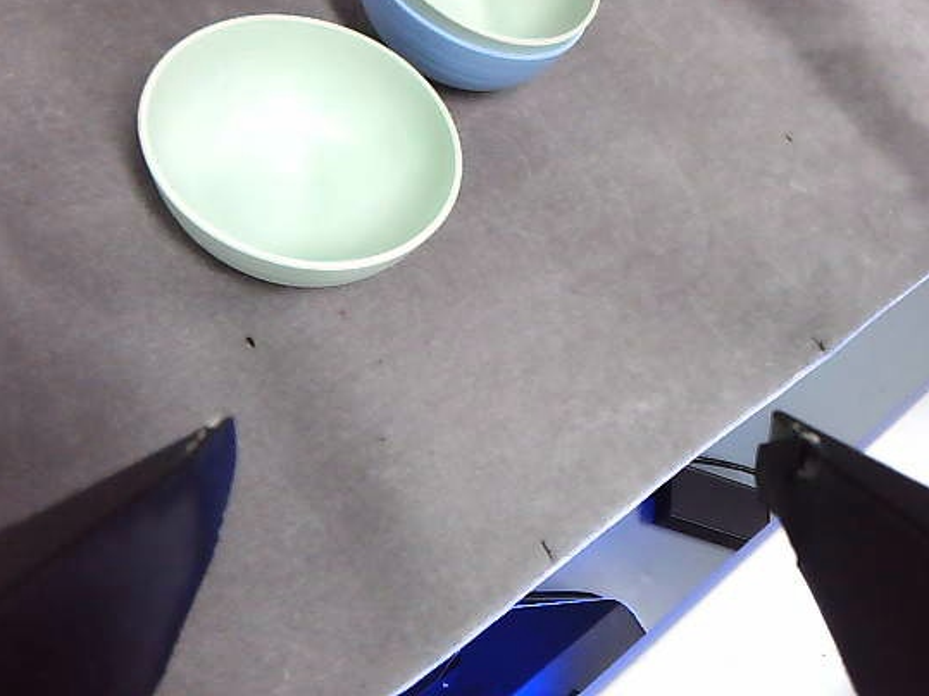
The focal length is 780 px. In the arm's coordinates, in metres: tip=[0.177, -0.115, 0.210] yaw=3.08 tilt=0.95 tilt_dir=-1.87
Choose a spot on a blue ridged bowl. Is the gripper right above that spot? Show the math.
Blue ridged bowl: at (436, 50)
Where the gripper would land: (332, 627)
Offset right in the image ≈ 0.017 m
Offset up in the image ≈ 0.268 m
Image right, in the arm's axes = (cos(yaw), sin(yaw)) = (cos(3.08), sin(3.08)) = (-0.998, 0.062)
Image up, in the arm's axes = (-sin(yaw), cos(yaw)) = (-0.062, -0.998)
Move = offset right × image right + offset up × image up = 0.017 × (-0.998, 0.062) + 0.268 × (-0.062, -0.998) = (-0.034, -0.266) m
Target = tip + move = (0.177, -0.115) + (-0.034, -0.266) = (0.143, -0.381) m
Length of the move = √((-0.034)² + (-0.266)²) = 0.268 m
Lined up (within 0.02 m)? 0.268 ≥ 0.02, so no
